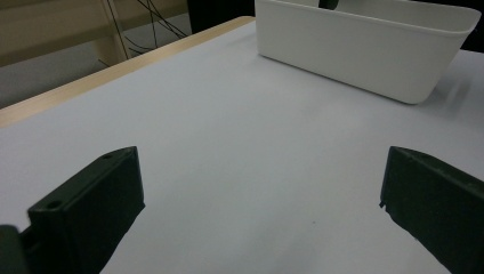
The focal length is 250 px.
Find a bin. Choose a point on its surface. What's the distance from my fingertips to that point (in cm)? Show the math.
Where the fingertips would meet: pixel (263, 153), depth ≈ 11.4 cm
Bin: pixel (354, 54), depth ≈ 32.4 cm
Forward = object depth - fingertip depth = 32.4 - 11.4 = 21.0 cm
Right of the fingertips ≈ 13.8 cm
Down from the fingertips ≈ -11.6 cm
Straight-line distance = √(forward² + right² + down²) = √(21.0² + 13.8² + (-11.6)²) = 27.7 cm
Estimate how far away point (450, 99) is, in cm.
33.5
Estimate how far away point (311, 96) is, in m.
0.346
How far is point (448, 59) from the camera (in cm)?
27.4
